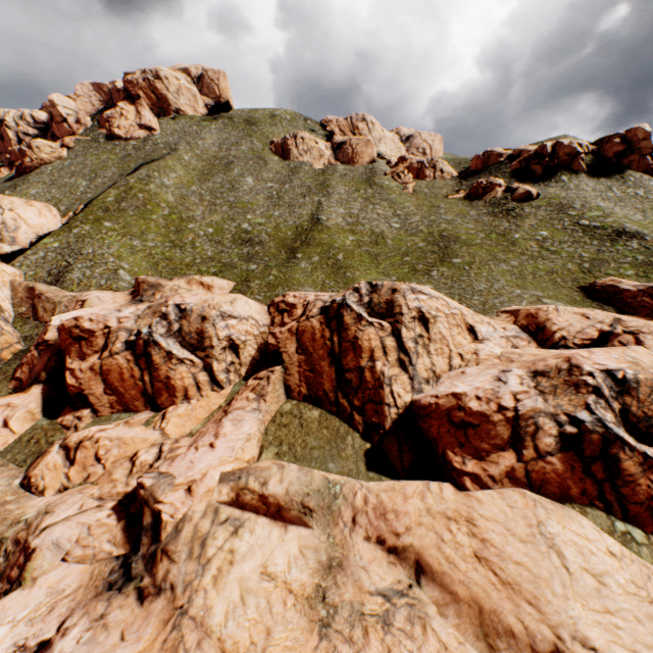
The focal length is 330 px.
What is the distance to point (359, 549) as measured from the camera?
16.3 meters

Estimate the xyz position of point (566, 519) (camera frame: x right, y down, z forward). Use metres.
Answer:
(11.21, 9.02, 15.23)

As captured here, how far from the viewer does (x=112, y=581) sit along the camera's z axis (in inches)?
602

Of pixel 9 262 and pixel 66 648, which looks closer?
pixel 66 648

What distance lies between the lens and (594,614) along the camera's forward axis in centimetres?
1227

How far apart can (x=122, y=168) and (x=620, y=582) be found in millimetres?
91705

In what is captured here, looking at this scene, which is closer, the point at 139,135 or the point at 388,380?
the point at 388,380

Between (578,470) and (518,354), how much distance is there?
1016 centimetres

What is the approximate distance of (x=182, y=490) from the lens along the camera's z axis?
1781cm

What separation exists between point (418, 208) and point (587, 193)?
84.1 ft

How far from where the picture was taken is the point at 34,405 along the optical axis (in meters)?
26.8

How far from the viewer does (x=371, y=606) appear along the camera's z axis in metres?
13.5

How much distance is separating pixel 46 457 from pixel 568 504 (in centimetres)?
3173

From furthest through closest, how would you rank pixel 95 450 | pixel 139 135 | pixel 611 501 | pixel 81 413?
pixel 139 135 > pixel 81 413 > pixel 95 450 > pixel 611 501

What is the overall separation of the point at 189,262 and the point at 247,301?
20866 mm

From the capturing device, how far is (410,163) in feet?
231

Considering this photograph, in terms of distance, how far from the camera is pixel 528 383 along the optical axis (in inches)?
782

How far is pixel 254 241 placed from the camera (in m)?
50.7

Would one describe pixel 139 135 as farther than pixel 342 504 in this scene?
Yes

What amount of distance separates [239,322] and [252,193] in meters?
43.5

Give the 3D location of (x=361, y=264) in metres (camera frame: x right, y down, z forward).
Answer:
(4.66, -8.17, 43.22)

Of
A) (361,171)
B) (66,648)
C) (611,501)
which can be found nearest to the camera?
(66,648)

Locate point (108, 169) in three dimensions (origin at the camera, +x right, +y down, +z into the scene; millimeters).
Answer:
(-47412, -34088, 71062)
